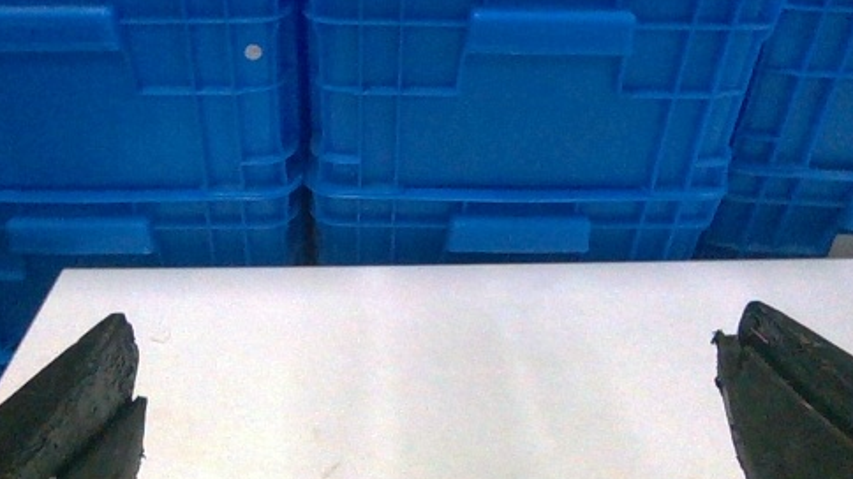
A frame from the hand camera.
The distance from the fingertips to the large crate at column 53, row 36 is 0.407 m.
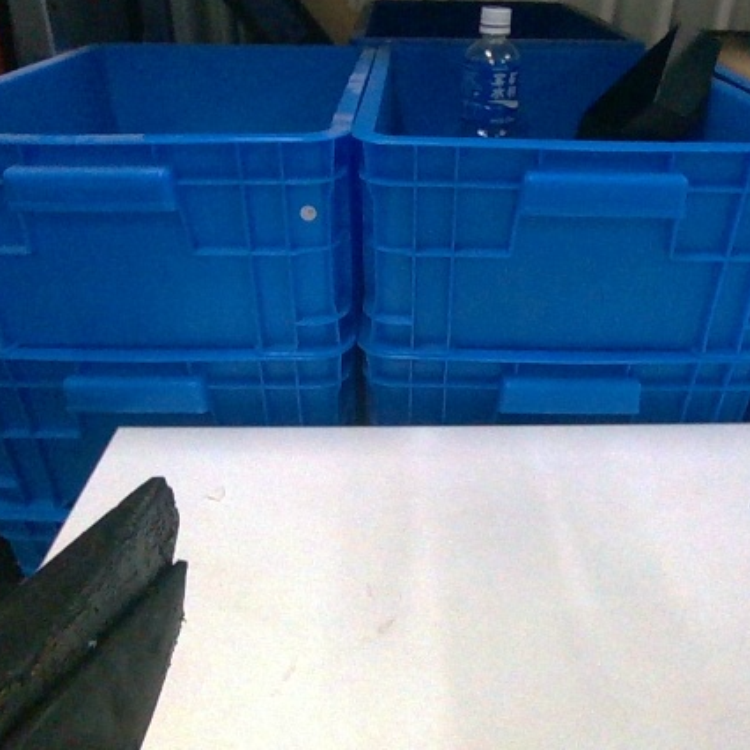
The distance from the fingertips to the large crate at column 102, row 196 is 0.410 m.
